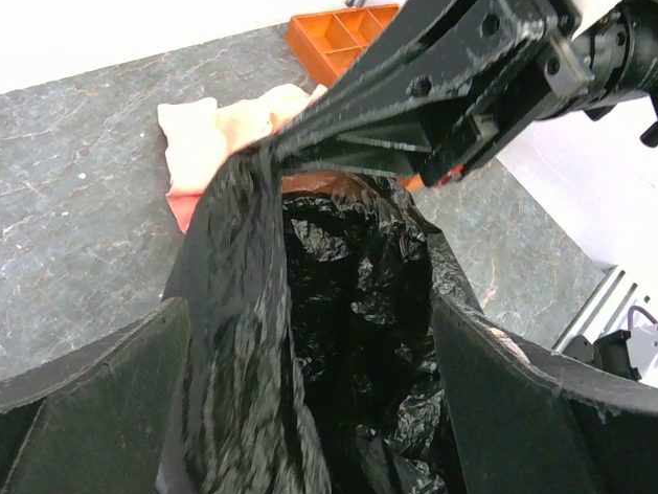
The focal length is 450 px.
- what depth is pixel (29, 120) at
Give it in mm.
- approx. 537 mm
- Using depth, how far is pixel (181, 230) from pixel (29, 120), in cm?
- approx. 22.9 cm
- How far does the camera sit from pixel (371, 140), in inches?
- approx. 8.2 in
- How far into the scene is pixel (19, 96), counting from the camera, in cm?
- approx. 54.6 cm
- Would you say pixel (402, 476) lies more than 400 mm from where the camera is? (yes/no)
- no
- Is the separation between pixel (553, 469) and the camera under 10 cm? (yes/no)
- yes
